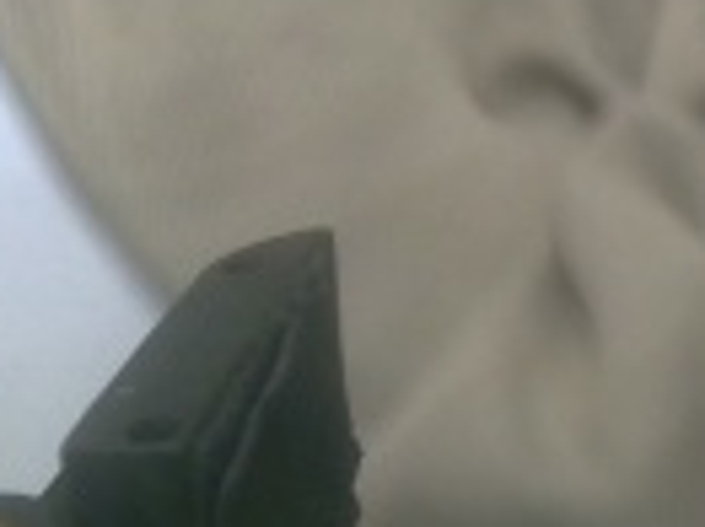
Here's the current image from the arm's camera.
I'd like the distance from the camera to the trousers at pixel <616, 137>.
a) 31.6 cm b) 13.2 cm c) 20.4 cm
c
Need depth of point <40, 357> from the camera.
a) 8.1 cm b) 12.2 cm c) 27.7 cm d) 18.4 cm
d
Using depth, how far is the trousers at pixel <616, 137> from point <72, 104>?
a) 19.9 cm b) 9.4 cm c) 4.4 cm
b
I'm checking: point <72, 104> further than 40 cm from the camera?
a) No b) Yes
a
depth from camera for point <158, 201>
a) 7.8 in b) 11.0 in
a
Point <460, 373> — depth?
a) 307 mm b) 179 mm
b
